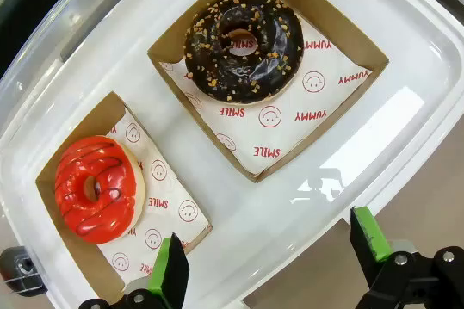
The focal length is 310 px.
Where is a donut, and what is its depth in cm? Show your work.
Pixel: (229, 77)
Opposite edges: (183, 46), (303, 46)
Size in the image = 303 − 183 = 120 px
Physical size ≈ 9.2 cm
Depth = focal length × physical size ÷ size in the image = 310 × 9.2 ÷ 120 = 23.8 cm
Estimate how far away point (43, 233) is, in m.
0.28
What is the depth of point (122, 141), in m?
0.27
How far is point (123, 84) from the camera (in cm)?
28.1
